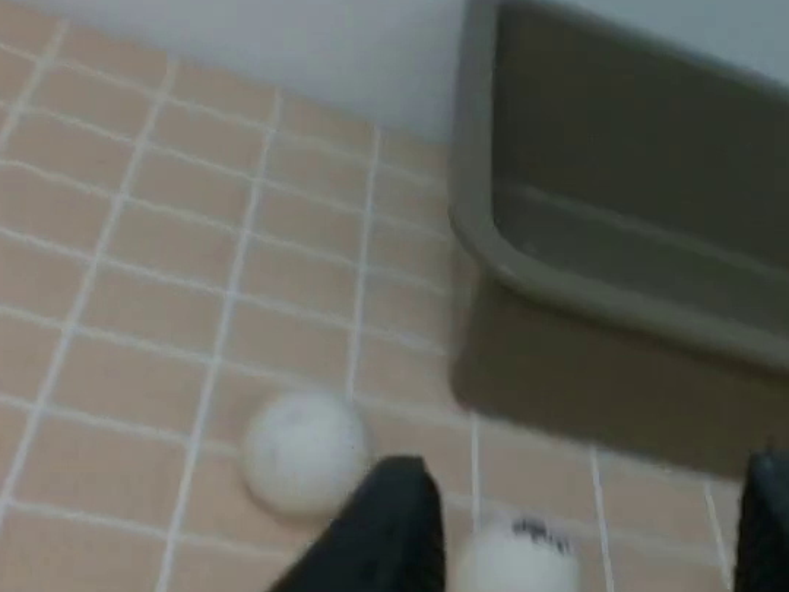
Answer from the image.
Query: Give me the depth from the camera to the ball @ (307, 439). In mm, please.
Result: about 394 mm
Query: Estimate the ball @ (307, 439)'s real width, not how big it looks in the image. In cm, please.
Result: about 3.8 cm
